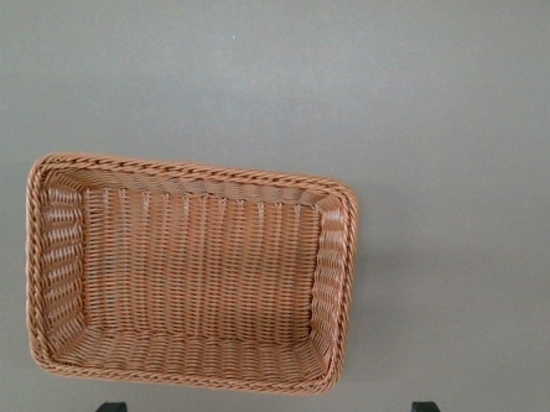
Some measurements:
> Longest side of the brown basket — how long?
[a] 341 mm [b] 221 mm
a
> For a 500 mm opening, is the brown basket narrow enough?
[a] No [b] Yes
b
